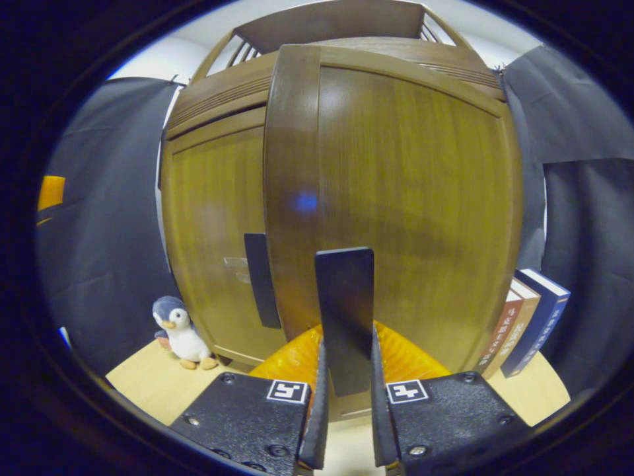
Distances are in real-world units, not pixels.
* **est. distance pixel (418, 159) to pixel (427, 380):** 5 in
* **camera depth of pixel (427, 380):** 2 in
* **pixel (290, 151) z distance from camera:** 4 in
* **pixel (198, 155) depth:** 6 in
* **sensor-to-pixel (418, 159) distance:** 4 in
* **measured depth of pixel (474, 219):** 4 in
